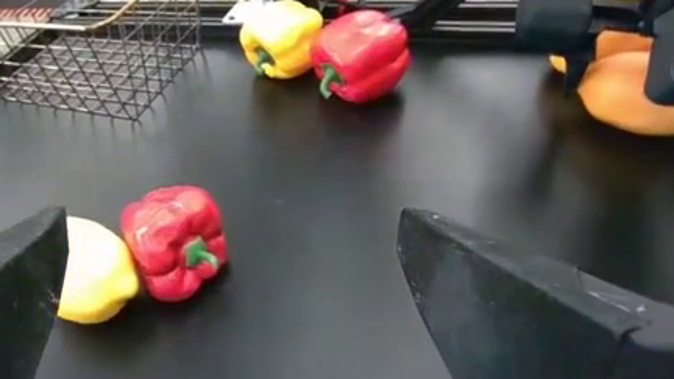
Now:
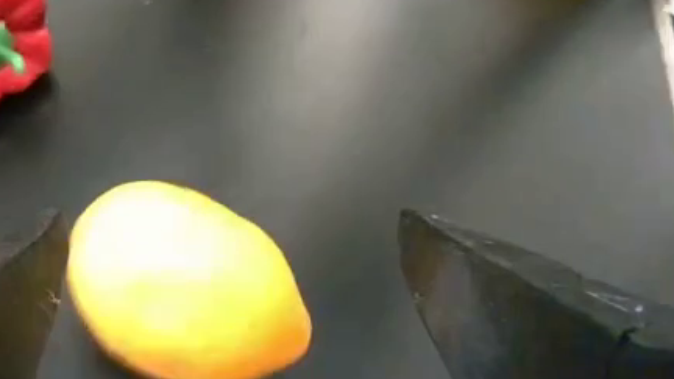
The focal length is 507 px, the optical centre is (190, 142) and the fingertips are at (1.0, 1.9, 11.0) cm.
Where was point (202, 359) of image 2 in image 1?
out of view
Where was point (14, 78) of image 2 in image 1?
[208, 269]
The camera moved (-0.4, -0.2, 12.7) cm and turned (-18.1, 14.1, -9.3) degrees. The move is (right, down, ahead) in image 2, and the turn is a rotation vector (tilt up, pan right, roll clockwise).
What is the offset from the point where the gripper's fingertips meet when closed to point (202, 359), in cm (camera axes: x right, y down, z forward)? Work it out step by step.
Match in image 1: out of view, so can't triangulate
Depth by eye ≈ 13.2 cm
Right of the camera = (x - centre x) * depth / focal length = (202 - 190) * 13.2 / 507 = 0.3 cm
Down from the camera = (y - centre y) * depth / focal length = (359 - 142) * 13.2 / 507 = 5.6 cm
From the fingertips = (right, down, depth) - fingertips = (0.3, 5.6, 13.2) - (1.0, 1.9, 11.0) = (-0.7, 3.7, 2.2) cm
Between the fingers? no
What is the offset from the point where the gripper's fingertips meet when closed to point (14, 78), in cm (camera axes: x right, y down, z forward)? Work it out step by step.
Match in image 1: (208, 269)
Lens distortion: small
With the camera's turn undone = (208, 269) rotated by (18.1, -14.1, 9.3) degrees = (75, 98)
Parallax in x = 75 - 14 = 61 px
Pixels from centre = 75 - 190 = -115 px
Depth = (focal length * move right - pixels from centre * move ahead) / parallax = (507 * (-0.4) - (-115) * 12.7) / 61 = (-202.8 - (-1460.5)) / 61 = 1257.7 / 61 = 20.6 cm
Right of the camera = (x - centre x) * depth / focal length = (14 - 190) * 20.6 / 507 = -7.2 cm
Down from the camera = (y - centre y) * depth / focal length = (78 - 142) * 20.6 / 507 = -2.6 cm
From the fingertips = (right, down, depth) - fingertips = (-7.2, -2.6, 20.6) - (1.0, 1.9, 11.0) = (-8.2, -4.5, 9.6) cm
Between the fingers? no
